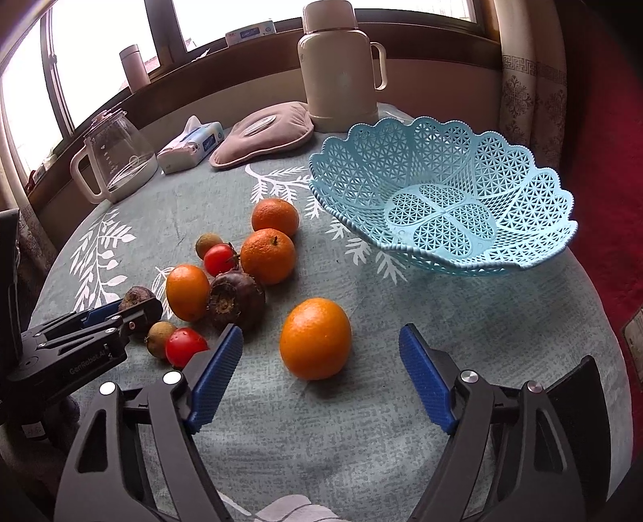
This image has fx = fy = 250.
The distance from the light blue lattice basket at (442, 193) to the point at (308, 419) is 8.8 in.
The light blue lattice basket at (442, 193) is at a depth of 8.5 in.
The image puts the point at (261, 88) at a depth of 20.2 in.
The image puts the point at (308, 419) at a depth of 4.3 in.
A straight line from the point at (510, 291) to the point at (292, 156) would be 11.9 in long.
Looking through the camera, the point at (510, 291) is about 5.2 in away.
